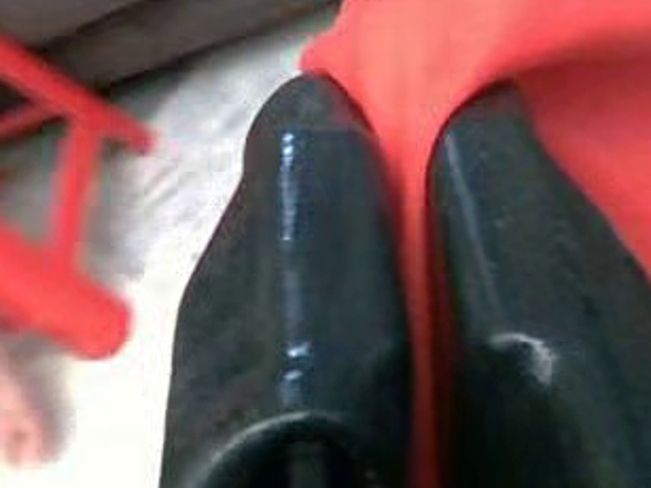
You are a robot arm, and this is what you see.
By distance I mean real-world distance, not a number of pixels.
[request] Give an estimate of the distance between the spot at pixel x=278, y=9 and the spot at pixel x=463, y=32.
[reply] Approximately 0.899 metres.
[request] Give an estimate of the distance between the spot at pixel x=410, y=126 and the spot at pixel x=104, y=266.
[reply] Approximately 1.006 metres.
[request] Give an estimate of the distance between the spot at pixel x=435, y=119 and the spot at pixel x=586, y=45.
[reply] Approximately 0.027 metres.
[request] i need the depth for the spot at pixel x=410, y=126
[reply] Approximately 0.072 metres.
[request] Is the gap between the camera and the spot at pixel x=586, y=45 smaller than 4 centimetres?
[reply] No.
